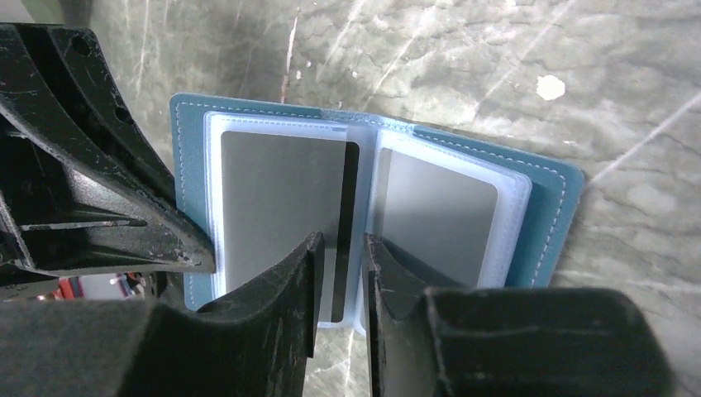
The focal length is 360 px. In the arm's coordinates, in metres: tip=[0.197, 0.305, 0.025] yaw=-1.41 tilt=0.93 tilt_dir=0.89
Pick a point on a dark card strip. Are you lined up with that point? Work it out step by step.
Dark card strip: pixel (349, 208)
Where the gripper would land if lowered straight down: (344, 241)
Error right in the picture ≈ 0.002 m
Error up in the picture ≈ 0.015 m
Picture right, in the arm's axes = (cos(yaw), sin(yaw)) = (cos(-1.41), sin(-1.41)) = (0.160, -0.987)
Picture up, in the arm's axes = (-sin(yaw), cos(yaw)) = (0.987, 0.160)
Move = error right × picture right + error up × picture up = 0.002 × (0.160, -0.987) + 0.015 × (0.987, 0.160) = (0.015, 0.000) m
New position = tip + move = (0.197, 0.305) + (0.015, 0.000) = (0.212, 0.305) m
Distance to move = √(0.015² + 0.000²) = 0.015 m
Lined up (within 0.02 m)? 0.015 < 0.02, so yes
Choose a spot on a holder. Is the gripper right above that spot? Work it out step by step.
Holder: pixel (546, 208)
Where the gripper would land if lowered straight down: (344, 241)
Error right in the picture ≈ 0.073 m
Error up in the picture ≈ 0.026 m
Picture right, in the arm's axes = (cos(yaw), sin(yaw)) = (cos(-1.41), sin(-1.41)) = (0.160, -0.987)
Picture up, in the arm's axes = (-sin(yaw), cos(yaw)) = (0.987, 0.160)
Move = error right × picture right + error up × picture up = 0.073 × (0.160, -0.987) + 0.026 × (0.987, 0.160) = (0.037, -0.068) m
New position = tip + move = (0.197, 0.305) + (0.037, -0.068) = (0.234, 0.237) m
Distance to move = √(0.037² + (-0.068)²) = 0.077 m
Lined up (within 0.02 m)? 0.077 ≥ 0.02, so no
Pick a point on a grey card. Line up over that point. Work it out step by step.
Grey card: pixel (276, 208)
Where the gripper would land if lowered straight down: (344, 241)
Error right in the picture ≈ -0.020 m
Error up in the picture ≈ 0.014 m
Picture right, in the arm's axes = (cos(yaw), sin(yaw)) = (cos(-1.41), sin(-1.41)) = (0.160, -0.987)
Picture up, in the arm's axes = (-sin(yaw), cos(yaw)) = (0.987, 0.160)
Move = error right × picture right + error up × picture up = -0.020 × (0.160, -0.987) + 0.014 × (0.987, 0.160) = (0.011, 0.022) m
New position = tip + move = (0.197, 0.305) + (0.011, 0.022) = (0.208, 0.327) m
Distance to move = √(0.011² + 0.022²) = 0.025 m
Lined up before moving (within 0.02 m)? 0.025 ≥ 0.02, so no
